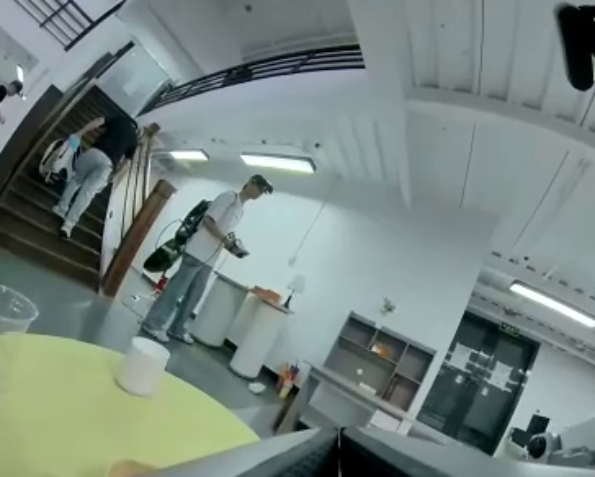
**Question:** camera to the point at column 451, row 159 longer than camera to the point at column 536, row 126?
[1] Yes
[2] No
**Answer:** 1

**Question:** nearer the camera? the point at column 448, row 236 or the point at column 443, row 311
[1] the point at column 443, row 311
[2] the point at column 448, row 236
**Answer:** 1

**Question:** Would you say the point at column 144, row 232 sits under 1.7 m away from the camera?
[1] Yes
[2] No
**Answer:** 2

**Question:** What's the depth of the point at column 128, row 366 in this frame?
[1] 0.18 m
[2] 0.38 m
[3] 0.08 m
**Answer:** 2

